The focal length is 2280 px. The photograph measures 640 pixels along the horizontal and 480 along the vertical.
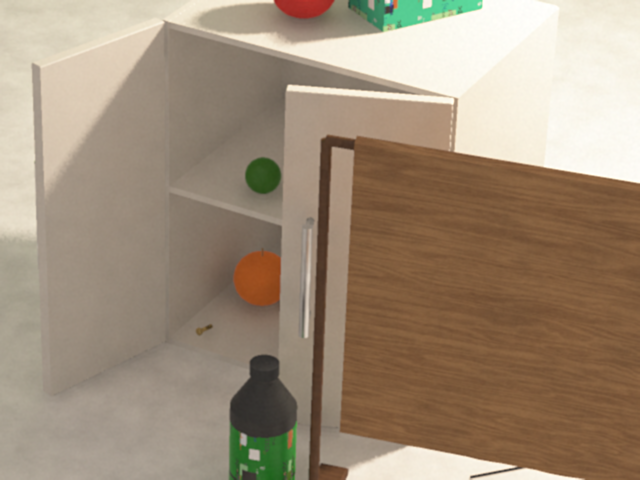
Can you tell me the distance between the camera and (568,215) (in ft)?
6.732

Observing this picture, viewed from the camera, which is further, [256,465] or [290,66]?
[290,66]

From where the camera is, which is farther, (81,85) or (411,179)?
(81,85)

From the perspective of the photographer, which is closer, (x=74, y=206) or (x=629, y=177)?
(x=74, y=206)

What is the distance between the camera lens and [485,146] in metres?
2.358

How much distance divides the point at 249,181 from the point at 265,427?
0.321 m

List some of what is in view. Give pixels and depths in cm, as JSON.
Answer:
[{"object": "bottle", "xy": [263, 425], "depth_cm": 225.6}]

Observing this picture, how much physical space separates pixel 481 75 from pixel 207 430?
0.488m

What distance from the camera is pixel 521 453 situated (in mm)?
2186

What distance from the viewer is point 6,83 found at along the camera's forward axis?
10.302ft

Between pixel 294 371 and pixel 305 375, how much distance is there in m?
0.012

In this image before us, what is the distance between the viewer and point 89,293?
2463 mm

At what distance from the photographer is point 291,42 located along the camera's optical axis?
2351 millimetres

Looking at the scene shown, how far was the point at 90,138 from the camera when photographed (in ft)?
7.784

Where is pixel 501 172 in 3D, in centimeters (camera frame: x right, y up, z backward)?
(16.3, 6.1, -205.1)

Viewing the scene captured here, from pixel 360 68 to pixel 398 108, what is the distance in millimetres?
78

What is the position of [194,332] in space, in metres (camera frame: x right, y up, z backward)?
(-0.143, -0.105, -2.595)

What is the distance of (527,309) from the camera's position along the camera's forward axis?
2110 mm
